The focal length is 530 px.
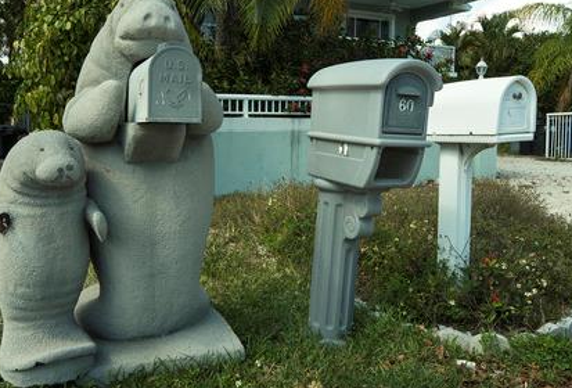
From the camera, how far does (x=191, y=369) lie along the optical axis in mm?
2205

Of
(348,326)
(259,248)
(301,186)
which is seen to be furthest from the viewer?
(301,186)

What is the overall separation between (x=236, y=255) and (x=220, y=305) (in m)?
0.94

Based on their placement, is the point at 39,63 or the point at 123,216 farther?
the point at 39,63

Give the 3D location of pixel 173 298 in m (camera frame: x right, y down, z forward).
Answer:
(-0.47, 0.44, 2.22)

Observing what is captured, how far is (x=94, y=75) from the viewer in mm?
2076

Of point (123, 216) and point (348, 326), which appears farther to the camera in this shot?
point (348, 326)

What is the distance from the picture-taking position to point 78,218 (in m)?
1.95

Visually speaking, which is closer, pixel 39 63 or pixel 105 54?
pixel 105 54

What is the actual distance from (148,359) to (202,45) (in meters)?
4.12

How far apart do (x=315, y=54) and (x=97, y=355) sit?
635cm

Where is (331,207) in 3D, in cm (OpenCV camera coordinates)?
(21, 6, 248)

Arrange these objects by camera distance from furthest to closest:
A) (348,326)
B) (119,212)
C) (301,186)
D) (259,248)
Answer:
(301,186) → (259,248) → (348,326) → (119,212)

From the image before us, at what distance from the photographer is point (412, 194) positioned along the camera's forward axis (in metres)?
5.26

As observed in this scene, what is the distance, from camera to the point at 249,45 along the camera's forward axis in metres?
6.53

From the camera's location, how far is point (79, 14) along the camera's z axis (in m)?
4.21

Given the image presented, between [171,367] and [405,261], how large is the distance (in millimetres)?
1658

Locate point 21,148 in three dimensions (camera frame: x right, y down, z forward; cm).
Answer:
(-95, -16, 184)

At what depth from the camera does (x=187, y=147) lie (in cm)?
218

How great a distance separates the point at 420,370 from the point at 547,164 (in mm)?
4738

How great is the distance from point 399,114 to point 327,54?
6042 mm

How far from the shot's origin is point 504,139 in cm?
271

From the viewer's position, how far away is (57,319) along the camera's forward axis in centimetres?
196
